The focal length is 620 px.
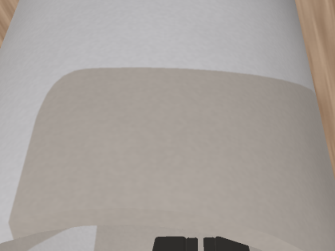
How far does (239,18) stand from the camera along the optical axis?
0.105 metres

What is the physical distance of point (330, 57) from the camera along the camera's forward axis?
0.510 ft

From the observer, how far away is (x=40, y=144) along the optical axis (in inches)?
3.16

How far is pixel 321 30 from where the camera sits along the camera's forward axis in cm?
15.0

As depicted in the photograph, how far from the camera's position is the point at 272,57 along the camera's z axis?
0.337ft

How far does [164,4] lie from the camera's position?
0.101 meters

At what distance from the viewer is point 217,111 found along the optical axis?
8.4 centimetres

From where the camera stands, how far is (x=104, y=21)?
3.87 inches

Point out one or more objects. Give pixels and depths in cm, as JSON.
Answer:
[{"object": "mug", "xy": [141, 135], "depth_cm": 7.8}]
